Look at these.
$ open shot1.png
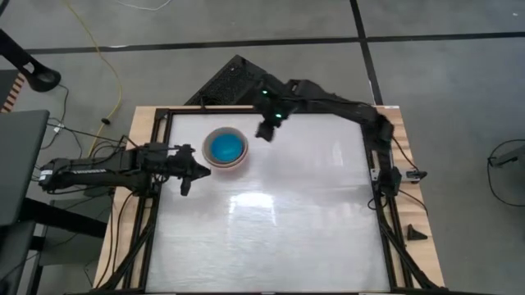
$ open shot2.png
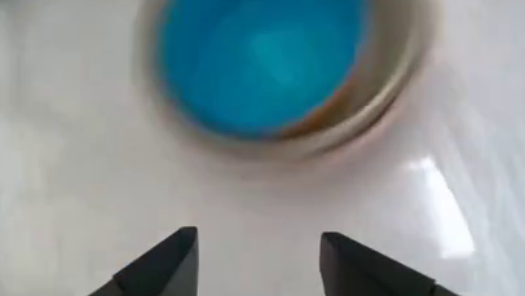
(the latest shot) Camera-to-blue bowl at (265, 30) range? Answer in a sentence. The camera is 30.2 cm from the blue bowl at (265, 30).
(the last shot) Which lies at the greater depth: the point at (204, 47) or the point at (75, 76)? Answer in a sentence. My answer is the point at (75, 76).
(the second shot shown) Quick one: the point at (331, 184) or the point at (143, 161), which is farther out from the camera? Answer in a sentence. I think the point at (143, 161).
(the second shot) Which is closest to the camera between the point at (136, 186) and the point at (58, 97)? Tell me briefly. Going with the point at (136, 186).
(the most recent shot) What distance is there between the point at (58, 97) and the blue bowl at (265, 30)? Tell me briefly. approx 24.0 cm
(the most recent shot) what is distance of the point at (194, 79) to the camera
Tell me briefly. 29.6 cm.
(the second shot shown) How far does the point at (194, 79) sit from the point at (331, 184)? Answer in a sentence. They're about 12.5 cm apart.
